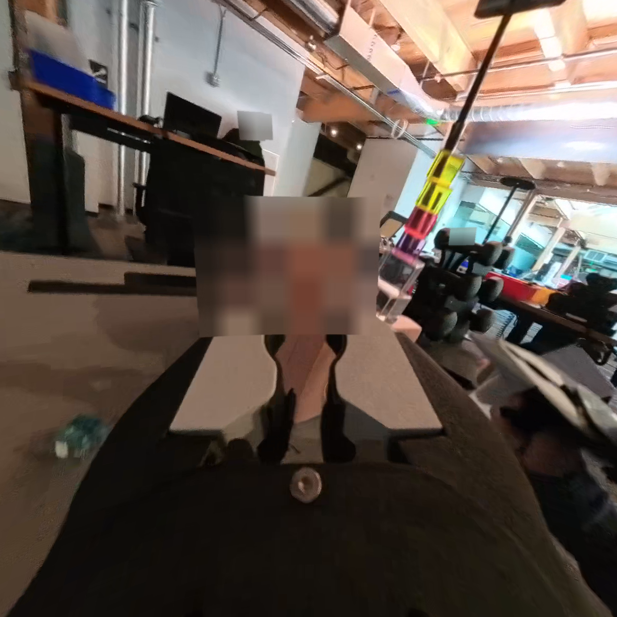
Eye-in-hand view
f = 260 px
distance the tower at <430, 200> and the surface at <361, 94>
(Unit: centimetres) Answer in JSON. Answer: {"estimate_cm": 619.7}
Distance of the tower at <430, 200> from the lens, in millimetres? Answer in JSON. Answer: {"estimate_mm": 246}
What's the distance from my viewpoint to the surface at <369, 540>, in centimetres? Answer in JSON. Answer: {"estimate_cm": 4.3}
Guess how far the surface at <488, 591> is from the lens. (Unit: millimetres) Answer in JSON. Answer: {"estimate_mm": 38}
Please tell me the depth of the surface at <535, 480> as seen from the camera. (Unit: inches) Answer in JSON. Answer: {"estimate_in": 9.8}
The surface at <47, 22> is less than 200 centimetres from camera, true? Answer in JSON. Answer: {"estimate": true}
